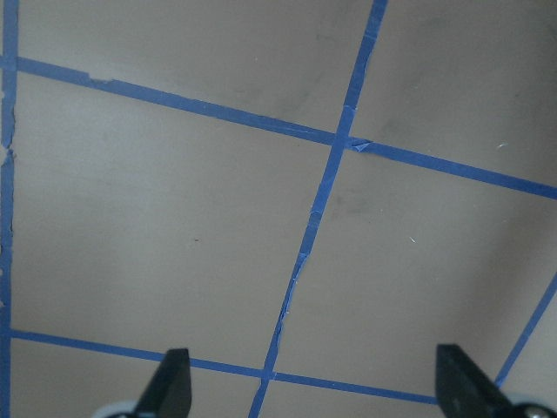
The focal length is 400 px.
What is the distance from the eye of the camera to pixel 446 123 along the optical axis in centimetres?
31.2

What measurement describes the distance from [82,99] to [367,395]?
0.377 metres

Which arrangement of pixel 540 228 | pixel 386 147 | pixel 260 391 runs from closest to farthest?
pixel 386 147
pixel 540 228
pixel 260 391

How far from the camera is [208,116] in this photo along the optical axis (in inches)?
11.85

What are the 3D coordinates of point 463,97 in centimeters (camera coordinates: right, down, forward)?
(13.9, -8.5, 30.6)

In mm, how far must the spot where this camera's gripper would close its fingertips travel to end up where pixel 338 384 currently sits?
274

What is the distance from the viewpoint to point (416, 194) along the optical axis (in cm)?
33.3

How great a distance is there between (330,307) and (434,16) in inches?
9.85

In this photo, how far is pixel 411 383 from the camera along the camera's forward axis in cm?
41.0

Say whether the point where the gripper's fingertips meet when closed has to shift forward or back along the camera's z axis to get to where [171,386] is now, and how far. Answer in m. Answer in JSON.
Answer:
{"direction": "back", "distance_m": 0.039}

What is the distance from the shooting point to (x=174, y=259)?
0.344m

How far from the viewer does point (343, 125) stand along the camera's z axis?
0.309 metres

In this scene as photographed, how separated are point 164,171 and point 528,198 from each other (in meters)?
0.301

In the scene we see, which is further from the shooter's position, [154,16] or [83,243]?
[83,243]

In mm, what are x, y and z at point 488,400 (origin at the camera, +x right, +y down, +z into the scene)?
(57, 52, 110)

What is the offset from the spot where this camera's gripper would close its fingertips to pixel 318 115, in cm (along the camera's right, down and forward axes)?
(1.7, -13.0, 14.5)

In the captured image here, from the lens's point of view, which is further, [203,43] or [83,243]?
[83,243]

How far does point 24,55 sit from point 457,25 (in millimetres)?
305

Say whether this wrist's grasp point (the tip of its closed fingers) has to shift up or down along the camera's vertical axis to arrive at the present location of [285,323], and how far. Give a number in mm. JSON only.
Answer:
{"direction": "down", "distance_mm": 47}

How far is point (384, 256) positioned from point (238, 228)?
130mm

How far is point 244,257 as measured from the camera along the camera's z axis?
0.347 metres

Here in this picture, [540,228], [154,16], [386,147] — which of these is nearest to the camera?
[154,16]

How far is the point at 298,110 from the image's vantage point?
303mm

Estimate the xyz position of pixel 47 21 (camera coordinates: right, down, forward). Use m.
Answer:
(-0.157, -0.128, 0.272)

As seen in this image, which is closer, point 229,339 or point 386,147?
point 386,147

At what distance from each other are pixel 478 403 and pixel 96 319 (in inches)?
13.20

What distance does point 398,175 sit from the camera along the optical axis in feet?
1.071
